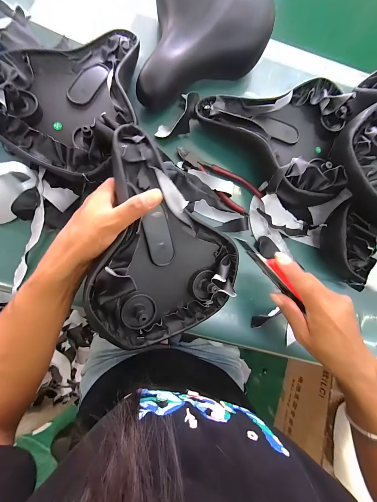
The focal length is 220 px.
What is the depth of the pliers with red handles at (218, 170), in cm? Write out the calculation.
Edges: (177, 152), (246, 211)
Actual size ≈ 14.4 cm
Size in pixels = √((246 − 177)² + (211 − 152)²) = 91 px
Distance from the camera = focal length × actual size / size in pixels = 220 × 14.4 / 91 = 34.8 cm
